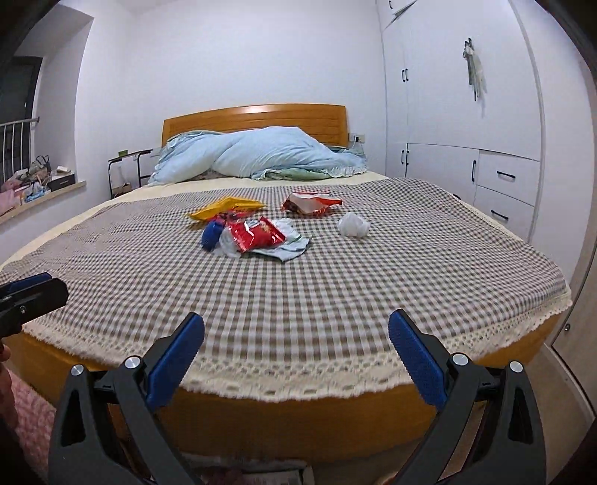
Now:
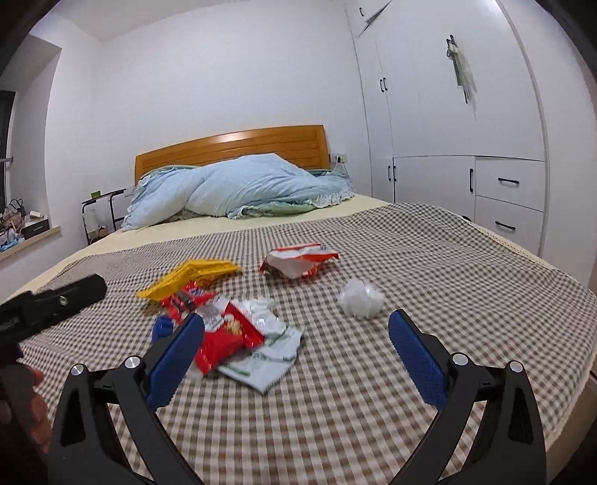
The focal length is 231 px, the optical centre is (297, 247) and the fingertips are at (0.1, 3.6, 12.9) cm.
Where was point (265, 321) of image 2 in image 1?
[286, 230]
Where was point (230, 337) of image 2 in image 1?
[262, 232]
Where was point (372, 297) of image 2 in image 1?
[362, 222]
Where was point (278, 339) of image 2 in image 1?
[293, 242]
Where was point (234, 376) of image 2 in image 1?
[263, 253]
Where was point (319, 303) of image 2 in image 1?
[324, 228]
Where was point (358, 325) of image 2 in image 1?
[349, 239]
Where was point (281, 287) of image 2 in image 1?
[298, 218]
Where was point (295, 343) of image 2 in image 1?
[305, 243]
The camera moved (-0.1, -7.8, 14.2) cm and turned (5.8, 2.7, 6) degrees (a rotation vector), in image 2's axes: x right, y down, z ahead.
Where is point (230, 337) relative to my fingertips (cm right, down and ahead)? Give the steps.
Match in image 1: (262, 232)
Lens distortion: too large to triangulate
Depth ≈ 23.1 cm
Right of the camera ≈ -7.3 cm
Down from the camera ≈ 9.8 cm
From the fingertips = (right, down, depth) − fingertips = (-7.3, 9.8, 23.1) − (0.1, 3.6, 12.9) = (-7.4, 6.2, 10.2) cm
Is that point where the fingertips would close? no
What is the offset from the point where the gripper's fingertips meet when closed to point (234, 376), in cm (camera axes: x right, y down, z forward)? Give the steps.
Match in image 1: (263, 253)
Lens distortion: too large to triangulate
Depth ≈ 19.5 cm
Right of the camera ≈ -6.2 cm
Down from the camera ≈ 12.8 cm
From the fingertips = (right, down, depth) − fingertips = (-6.2, 12.8, 19.5) − (0.1, 3.6, 12.9) = (-6.3, 9.2, 6.6) cm
Is that point where the fingertips would close? no
